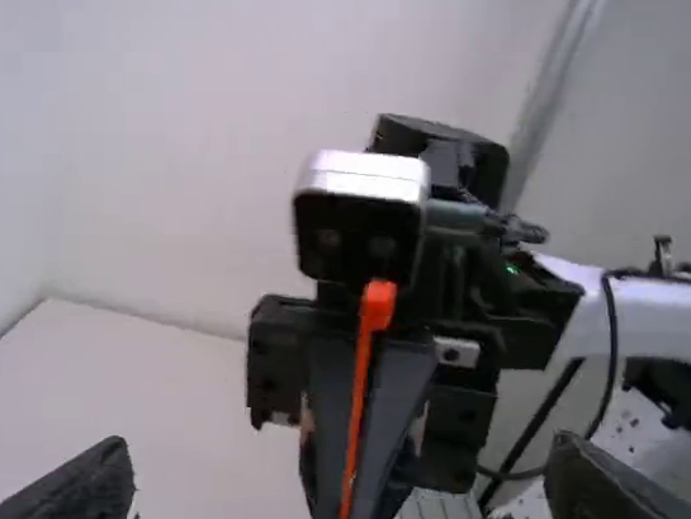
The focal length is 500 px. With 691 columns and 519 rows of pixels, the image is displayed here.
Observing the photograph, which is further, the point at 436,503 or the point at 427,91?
the point at 427,91

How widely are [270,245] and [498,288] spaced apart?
705 mm

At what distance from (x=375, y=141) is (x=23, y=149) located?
2.502ft

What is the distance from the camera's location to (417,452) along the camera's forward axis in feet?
0.63

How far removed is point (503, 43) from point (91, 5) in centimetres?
65.2

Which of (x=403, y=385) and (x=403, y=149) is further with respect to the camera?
(x=403, y=149)

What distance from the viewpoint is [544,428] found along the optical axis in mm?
883

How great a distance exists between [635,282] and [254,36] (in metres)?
0.68

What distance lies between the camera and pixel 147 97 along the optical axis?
2.714 ft

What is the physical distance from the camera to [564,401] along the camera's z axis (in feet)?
2.83

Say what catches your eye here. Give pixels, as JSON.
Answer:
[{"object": "tie", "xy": [359, 378]}]

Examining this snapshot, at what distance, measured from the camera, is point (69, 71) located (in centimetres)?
80.6

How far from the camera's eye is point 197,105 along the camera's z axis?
0.84 metres

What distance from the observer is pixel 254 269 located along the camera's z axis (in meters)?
0.96

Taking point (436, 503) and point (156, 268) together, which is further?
point (156, 268)

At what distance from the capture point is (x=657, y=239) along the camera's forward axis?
755 millimetres

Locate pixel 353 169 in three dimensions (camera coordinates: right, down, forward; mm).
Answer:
(2, -28, 157)

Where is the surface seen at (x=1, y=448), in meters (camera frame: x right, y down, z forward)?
(-0.447, 0.245, 0.620)
